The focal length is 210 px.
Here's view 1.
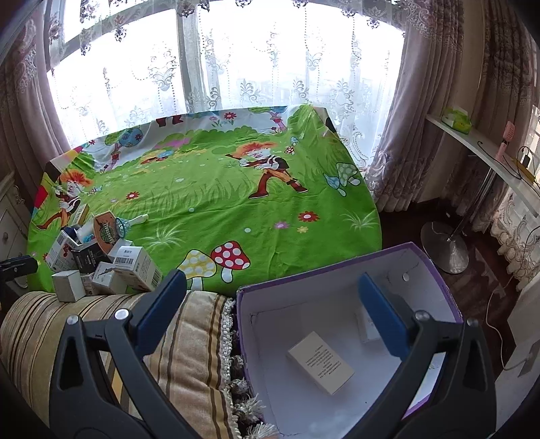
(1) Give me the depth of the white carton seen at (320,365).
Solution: ~22.3 centimeters
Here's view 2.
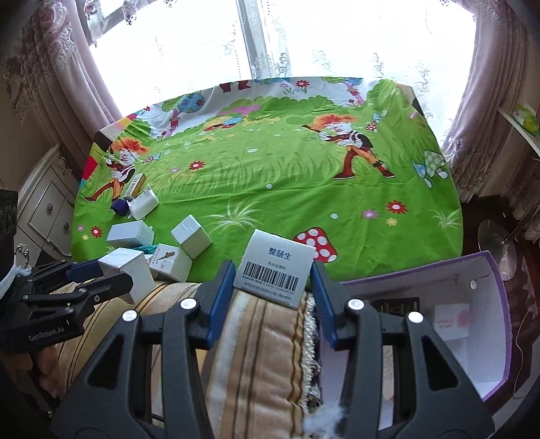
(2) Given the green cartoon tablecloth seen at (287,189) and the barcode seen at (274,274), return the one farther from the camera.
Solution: the green cartoon tablecloth
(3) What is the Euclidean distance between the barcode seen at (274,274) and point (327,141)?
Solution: ~37.5 centimeters
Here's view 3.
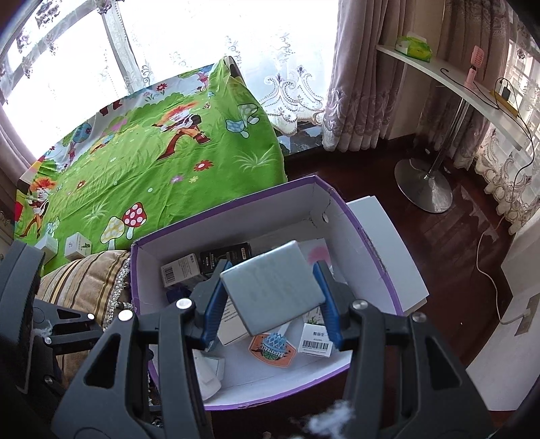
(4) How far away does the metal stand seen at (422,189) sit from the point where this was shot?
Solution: ~98.4 centimeters
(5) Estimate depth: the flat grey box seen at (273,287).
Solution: ~8.9 centimeters
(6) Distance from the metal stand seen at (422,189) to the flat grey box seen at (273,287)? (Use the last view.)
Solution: ~125.6 centimeters
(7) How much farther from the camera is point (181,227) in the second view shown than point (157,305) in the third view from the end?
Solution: 19.8 centimeters
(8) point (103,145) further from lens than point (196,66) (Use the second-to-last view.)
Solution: nope
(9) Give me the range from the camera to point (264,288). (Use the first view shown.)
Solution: ~26.7 centimeters
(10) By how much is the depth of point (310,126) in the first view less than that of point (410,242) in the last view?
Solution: 35.9 centimeters
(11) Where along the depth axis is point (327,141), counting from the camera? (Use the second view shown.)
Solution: ~42.1 centimeters
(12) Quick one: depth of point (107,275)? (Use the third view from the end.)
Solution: ~21.9 centimeters
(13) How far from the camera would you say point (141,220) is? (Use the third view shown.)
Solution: ~29.1 centimeters
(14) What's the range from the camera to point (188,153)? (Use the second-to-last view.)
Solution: ~47.6 centimeters
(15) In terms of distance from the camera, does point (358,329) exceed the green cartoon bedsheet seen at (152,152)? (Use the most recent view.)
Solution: nope
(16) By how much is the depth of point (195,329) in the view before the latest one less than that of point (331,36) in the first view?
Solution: 51.7 centimeters
